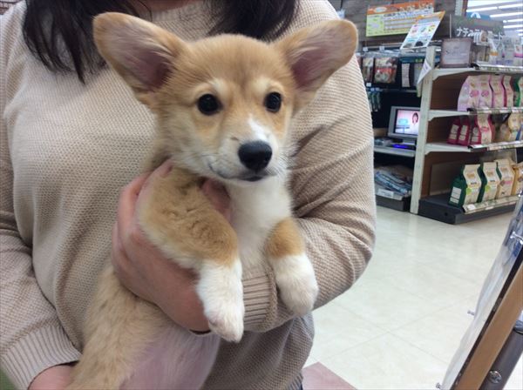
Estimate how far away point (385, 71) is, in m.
4.45
